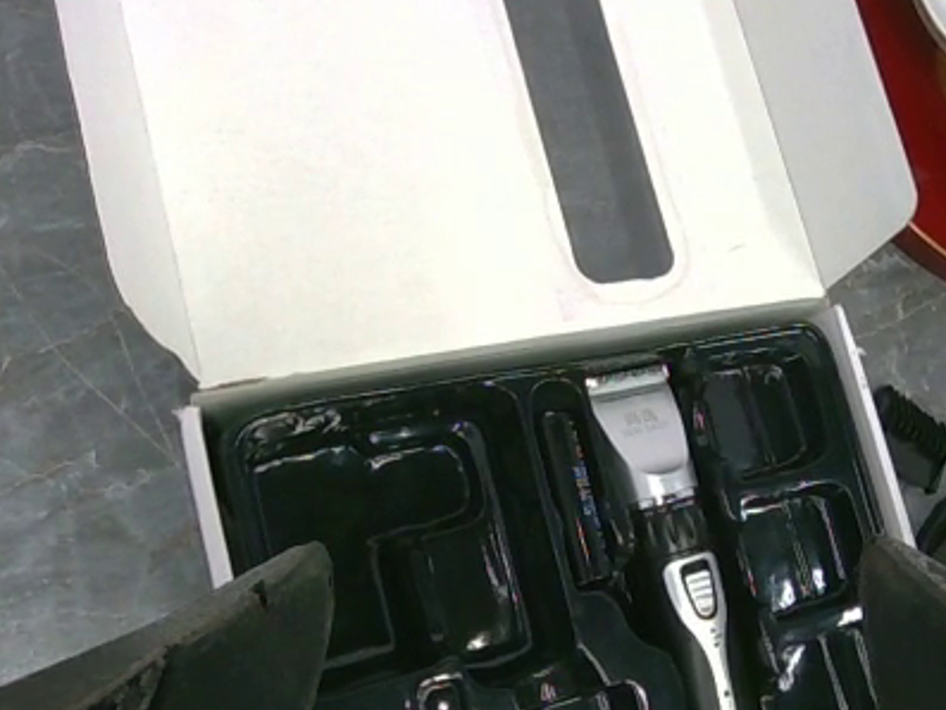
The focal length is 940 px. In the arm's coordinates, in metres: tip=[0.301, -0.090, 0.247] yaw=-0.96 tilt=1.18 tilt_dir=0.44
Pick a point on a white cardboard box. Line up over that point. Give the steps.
White cardboard box: pixel (318, 165)
Spot straight below the gripper: (381, 634)
Offset right in the image ≈ -0.037 m
Offset up in the image ≈ 0.160 m
Image right, in the arm's axes = (cos(yaw), sin(yaw)) = (cos(-0.96), sin(-0.96)) = (0.574, -0.819)
Image up, in the arm's axes = (-sin(yaw), cos(yaw)) = (0.819, 0.574)
Move = offset right × image right + offset up × image up = -0.037 × (0.574, -0.819) + 0.160 × (0.819, 0.574) = (0.110, 0.122) m
Target = tip + move = (0.301, -0.090) + (0.110, 0.122) = (0.411, 0.032) m
Length of the move = √(0.110² + 0.122²) = 0.164 m
Lined up before the move (within 0.02 m)? 0.164 ≥ 0.02, so no
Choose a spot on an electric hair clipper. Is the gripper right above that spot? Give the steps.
Electric hair clipper: pixel (677, 584)
Spot straight below the gripper: (381, 634)
Offset right in the image ≈ 0.111 m
Offset up in the image ≈ 0.021 m
Image right, in the arm's axes = (cos(yaw), sin(yaw)) = (cos(-0.96), sin(-0.96)) = (0.574, -0.819)
Image up, in the arm's axes = (-sin(yaw), cos(yaw)) = (0.819, 0.574)
Move = offset right × image right + offset up × image up = 0.111 × (0.574, -0.819) + 0.021 × (0.819, 0.574) = (0.081, -0.079) m
Target = tip + move = (0.301, -0.090) + (0.081, -0.079) = (0.382, -0.169) m
Length of the move = √(0.081² + (-0.079)²) = 0.113 m
Lined up (within 0.02 m)? 0.113 ≥ 0.02, so no
